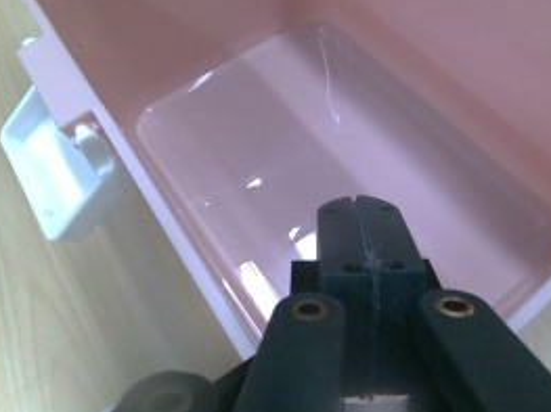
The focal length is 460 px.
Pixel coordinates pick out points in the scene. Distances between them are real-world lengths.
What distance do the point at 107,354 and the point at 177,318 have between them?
34 mm

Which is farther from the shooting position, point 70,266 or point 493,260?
point 70,266

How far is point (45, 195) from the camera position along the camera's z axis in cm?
13.3

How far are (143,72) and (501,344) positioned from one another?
0.241 m

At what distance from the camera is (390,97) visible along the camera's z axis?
25.5 cm

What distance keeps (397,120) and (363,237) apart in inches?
6.79

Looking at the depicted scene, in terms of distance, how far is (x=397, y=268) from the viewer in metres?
0.082

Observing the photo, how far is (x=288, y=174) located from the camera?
24.1 centimetres

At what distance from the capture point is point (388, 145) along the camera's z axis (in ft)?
0.792

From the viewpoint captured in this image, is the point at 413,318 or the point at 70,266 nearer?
the point at 413,318

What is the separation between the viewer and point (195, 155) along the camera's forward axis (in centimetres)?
25.3

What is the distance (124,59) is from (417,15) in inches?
6.12

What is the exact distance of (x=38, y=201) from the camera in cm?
13.3

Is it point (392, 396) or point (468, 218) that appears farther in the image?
point (468, 218)

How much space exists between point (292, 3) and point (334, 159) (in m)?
0.106

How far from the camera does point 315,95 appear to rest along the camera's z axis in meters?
0.264

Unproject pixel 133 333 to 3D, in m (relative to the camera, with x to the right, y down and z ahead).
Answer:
(-0.065, 0.059, 0.215)

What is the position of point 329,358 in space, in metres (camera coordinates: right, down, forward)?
(0.007, 0.020, 0.060)

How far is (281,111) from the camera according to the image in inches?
10.26

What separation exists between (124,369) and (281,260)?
8.5 cm

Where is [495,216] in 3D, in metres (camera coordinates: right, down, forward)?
(0.108, 0.005, 0.215)

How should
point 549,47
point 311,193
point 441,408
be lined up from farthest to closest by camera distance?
point 311,193 > point 549,47 > point 441,408

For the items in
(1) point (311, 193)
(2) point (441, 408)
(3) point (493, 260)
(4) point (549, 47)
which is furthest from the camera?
(1) point (311, 193)
